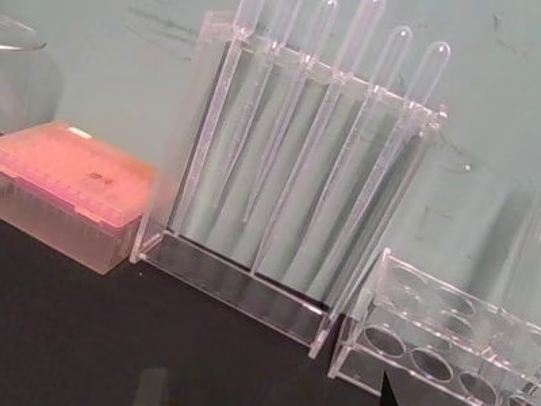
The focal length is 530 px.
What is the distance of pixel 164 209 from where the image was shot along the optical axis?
0.41 m

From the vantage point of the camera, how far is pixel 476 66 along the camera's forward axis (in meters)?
0.35

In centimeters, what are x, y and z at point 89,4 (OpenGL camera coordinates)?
(-14.0, 15.3, -40.8)

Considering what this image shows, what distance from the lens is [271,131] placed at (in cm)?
40.2

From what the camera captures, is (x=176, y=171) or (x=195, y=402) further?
(x=176, y=171)

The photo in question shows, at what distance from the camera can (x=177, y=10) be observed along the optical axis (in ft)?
1.29

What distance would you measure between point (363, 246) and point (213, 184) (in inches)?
5.02

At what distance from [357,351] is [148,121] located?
23.9 cm

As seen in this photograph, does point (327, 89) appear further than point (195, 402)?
Yes

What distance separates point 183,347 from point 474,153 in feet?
0.77

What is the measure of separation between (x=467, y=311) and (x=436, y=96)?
0.16 meters

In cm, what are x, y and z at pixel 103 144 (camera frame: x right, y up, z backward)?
(-13.5, 4.7, -42.6)

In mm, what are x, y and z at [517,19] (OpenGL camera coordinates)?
(152, 113, -335)

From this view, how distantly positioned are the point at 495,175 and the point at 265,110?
168mm

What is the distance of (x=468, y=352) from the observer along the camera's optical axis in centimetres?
38.2

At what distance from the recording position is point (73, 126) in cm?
43.2

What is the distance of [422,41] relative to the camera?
35.5 centimetres

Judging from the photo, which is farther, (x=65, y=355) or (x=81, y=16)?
(x=81, y=16)

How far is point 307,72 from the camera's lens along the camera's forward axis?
34.5 centimetres

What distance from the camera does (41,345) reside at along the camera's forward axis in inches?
11.53

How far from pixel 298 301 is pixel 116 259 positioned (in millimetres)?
146
